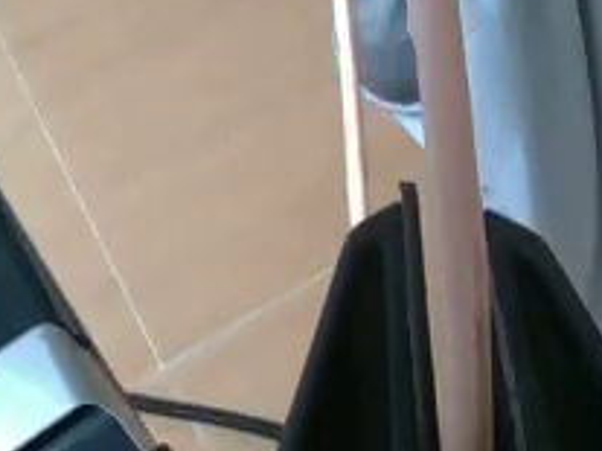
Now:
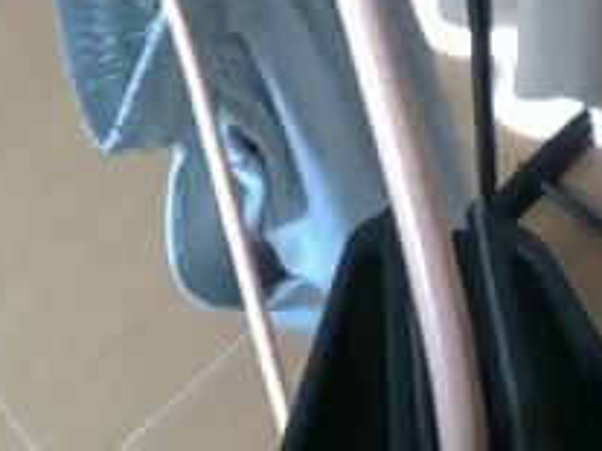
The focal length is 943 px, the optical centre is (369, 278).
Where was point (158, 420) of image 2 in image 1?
[256, 318]
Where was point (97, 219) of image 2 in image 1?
[237, 127]
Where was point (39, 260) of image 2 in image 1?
[177, 154]
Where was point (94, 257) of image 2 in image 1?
[228, 161]
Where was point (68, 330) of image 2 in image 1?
[191, 222]
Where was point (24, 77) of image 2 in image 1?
out of view
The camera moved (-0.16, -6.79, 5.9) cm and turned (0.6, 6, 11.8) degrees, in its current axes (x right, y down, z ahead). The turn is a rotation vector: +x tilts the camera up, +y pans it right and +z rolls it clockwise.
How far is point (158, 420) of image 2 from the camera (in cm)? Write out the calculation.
Same point in image 1: (256, 318)
Lens distortion: small
Without the rotation = (256, 318) rotated by (-0.6, -6, -11.8) degrees = (167, 362)
Disparity in y = 362 - 420 = -58 px
Pixels from centre = 362 - 278 = 84 px
Depth = (focal length × move down - pixels from centre × move ahead) / disparity = (943 × (-6.79) - 84 × 5.9) / (-58) = (-6402.97 - 495.6) / (-58) = -6898.57 / (-58) = 118.9 cm
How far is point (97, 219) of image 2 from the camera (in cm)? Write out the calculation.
Same point in image 1: (237, 127)
Lens distortion: small
Without the rotation = (237, 127) rotated by (-0.6, -6, -11.8) degrees = (107, 175)
Disparity in y = 175 - 219 = -44 px
Pixels from centre = 175 - 278 = -103 px
Depth = (focal length × move down - pixels from centre × move ahead) / disparity = (943 × (-6.79) - (-103) × 5.9) / (-44) = (-6402.97 - (-607.7)) / (-44) = -5795.27 / (-44) = 131.7 cm
